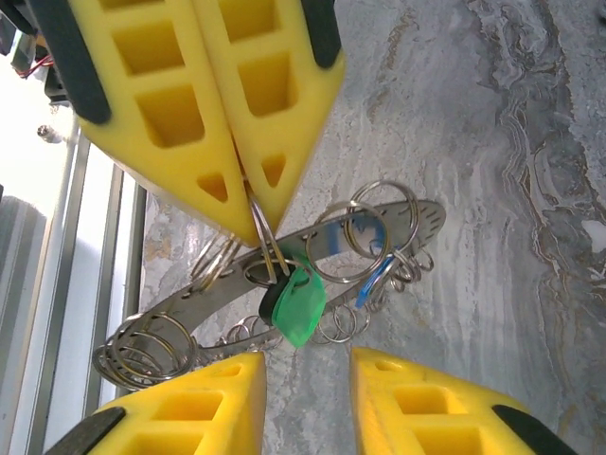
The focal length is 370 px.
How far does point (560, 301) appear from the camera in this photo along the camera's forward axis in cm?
21.5

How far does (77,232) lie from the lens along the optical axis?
0.252 meters

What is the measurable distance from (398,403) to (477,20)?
33.5 cm

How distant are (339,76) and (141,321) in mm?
90

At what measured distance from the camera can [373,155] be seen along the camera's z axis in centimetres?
26.0

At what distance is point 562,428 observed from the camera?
0.191m

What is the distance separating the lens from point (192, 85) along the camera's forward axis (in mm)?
66

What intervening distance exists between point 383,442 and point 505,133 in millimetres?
261

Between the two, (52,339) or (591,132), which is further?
(591,132)

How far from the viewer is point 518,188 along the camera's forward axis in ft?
0.800

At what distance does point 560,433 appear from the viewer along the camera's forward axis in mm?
190

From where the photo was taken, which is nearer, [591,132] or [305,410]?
[305,410]

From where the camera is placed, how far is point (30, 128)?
288 millimetres

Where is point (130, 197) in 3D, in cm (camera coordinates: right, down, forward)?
(-12.3, -2.1, 26.0)

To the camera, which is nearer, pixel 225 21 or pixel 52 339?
pixel 225 21

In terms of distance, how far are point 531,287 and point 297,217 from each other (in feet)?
0.488

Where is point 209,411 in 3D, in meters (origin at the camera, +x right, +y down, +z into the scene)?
(-0.018, 0.036, 0.071)

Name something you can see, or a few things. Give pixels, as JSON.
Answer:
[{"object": "blue key", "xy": [376, 277]}, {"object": "green key", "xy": [298, 305]}]
